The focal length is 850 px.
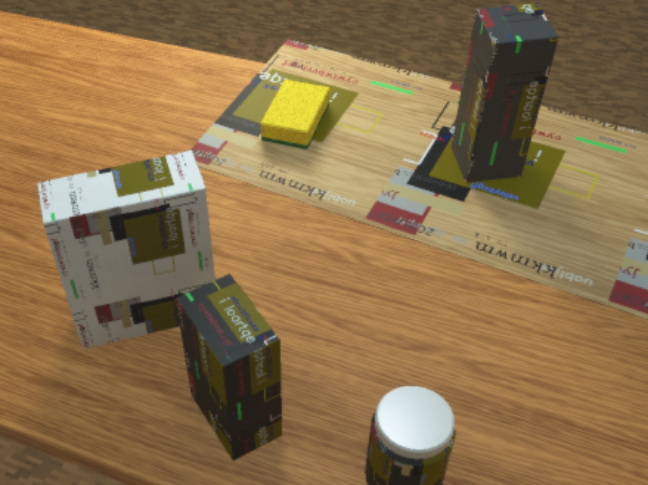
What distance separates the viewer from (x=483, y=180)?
1.149 metres

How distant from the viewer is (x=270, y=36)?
2824mm

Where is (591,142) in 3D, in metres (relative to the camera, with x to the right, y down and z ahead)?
(0.357, -0.134, 1.207)

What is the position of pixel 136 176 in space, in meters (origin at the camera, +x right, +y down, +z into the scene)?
(-0.188, -0.067, 0.843)

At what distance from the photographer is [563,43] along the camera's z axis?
9.187 feet

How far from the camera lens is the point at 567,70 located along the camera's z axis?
8.871 ft

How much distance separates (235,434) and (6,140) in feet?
2.055

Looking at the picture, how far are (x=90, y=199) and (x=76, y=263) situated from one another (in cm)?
7.3

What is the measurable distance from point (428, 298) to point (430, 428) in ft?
0.888

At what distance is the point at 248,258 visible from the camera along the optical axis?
1.047 metres

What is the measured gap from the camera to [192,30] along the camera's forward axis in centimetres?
284.7

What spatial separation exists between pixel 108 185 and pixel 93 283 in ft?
0.370

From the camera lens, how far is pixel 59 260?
2.741 ft

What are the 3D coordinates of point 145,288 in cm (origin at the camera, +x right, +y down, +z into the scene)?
(-19.3, 4.9, 90.6)

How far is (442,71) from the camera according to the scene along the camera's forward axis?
8.842ft

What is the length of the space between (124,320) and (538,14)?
593 millimetres

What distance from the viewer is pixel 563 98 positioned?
2609 millimetres
